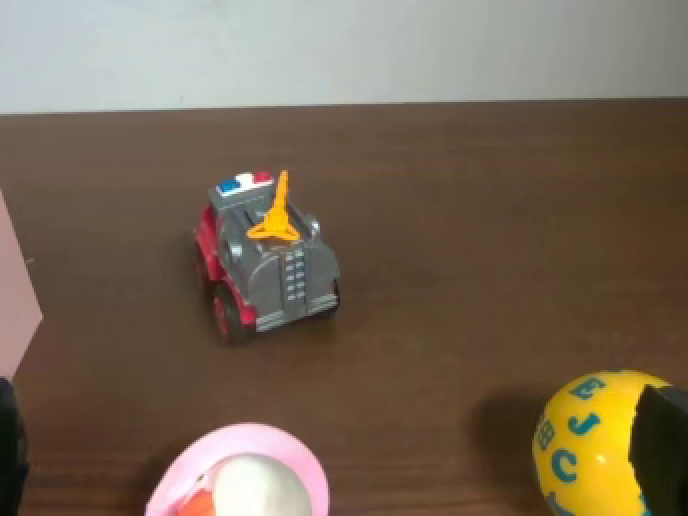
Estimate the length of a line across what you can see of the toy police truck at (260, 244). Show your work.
Real span ≈ 8.4 cm
Endpoints: (239, 174), (284, 322)
Span in pixels = √((284 - 239)² + (322 - 174)²) = 155 px
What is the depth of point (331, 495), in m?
0.273
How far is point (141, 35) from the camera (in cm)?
59.4
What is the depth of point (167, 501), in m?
0.229
